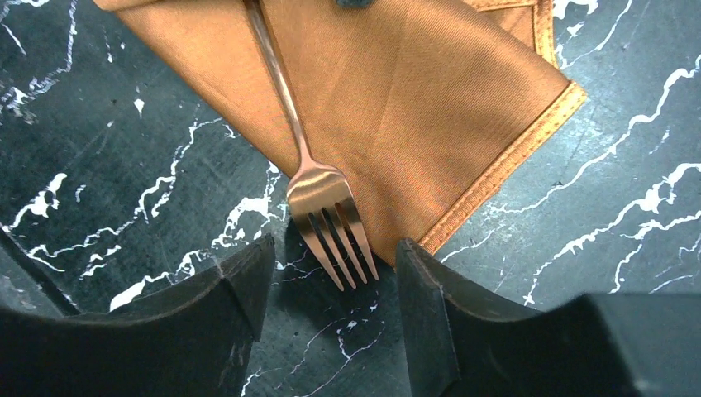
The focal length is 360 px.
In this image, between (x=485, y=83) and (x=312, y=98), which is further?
(x=312, y=98)

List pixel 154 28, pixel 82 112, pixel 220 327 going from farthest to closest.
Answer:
1. pixel 82 112
2. pixel 154 28
3. pixel 220 327

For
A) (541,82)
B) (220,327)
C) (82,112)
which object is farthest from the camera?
(82,112)

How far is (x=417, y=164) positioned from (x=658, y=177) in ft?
0.359

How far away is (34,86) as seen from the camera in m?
0.172

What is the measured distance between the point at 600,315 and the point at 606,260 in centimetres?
16.0

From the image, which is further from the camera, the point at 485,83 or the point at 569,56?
the point at 569,56

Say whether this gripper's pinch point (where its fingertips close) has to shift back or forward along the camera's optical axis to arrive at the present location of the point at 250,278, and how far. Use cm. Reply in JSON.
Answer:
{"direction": "back", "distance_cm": 4.1}

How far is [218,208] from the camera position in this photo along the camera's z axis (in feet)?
0.563

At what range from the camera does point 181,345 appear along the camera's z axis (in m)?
0.064

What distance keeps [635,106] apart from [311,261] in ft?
0.526

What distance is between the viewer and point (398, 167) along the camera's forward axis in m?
0.149

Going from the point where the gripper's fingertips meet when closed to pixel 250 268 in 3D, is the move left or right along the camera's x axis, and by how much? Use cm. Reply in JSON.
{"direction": "left", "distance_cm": 2.3}

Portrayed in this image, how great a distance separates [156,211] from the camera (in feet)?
0.570

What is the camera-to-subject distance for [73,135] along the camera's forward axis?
173mm

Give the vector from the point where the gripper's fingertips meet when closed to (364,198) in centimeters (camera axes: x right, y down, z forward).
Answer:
(1.4, -1.9, 0.8)

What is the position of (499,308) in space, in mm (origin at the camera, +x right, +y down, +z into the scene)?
(29, 21, 71)

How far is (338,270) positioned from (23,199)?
0.162 meters

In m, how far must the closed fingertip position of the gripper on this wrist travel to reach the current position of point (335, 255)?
0.013

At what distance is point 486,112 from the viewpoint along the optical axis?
13.4 cm

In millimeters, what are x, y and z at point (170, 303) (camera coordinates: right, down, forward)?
(-40, 22, 78)

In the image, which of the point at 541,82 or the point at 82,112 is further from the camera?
the point at 82,112

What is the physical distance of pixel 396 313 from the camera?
171 millimetres

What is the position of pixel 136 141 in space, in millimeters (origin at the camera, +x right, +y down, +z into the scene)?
(-103, -29, 171)

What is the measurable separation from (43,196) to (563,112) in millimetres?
237

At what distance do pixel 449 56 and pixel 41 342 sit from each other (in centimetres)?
13.6

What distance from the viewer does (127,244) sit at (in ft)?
0.579
